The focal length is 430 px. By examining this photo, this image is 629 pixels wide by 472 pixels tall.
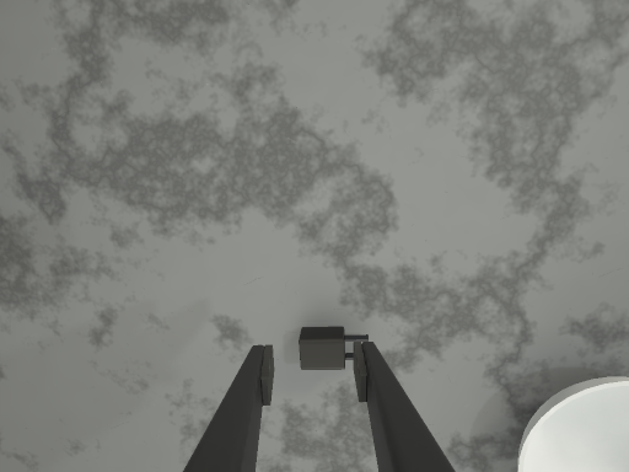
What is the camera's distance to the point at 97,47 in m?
0.253

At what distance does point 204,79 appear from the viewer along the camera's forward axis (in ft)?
0.828

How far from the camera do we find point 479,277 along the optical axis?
0.883 feet

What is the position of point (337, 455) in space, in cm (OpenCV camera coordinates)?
(1.6, 15.8, 31.0)

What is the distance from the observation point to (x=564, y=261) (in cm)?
26.2

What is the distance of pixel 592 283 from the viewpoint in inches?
10.41

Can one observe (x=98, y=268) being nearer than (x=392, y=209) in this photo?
No

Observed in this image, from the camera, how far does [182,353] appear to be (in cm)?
29.9

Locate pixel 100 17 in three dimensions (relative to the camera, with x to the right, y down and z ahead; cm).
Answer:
(-12.3, -12.6, 24.8)

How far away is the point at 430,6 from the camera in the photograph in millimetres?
234

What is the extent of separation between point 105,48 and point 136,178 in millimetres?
77

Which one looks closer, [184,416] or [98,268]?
[98,268]

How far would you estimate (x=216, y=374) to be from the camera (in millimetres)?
301

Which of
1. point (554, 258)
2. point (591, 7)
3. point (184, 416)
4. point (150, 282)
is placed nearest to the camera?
point (591, 7)

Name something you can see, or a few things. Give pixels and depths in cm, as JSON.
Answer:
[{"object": "plug", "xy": [326, 348], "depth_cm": 26.7}, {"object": "bowl", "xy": [580, 429], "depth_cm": 28.5}]

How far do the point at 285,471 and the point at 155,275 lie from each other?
17.2cm

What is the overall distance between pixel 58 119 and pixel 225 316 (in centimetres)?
16.1

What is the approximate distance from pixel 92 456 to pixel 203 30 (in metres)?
0.314
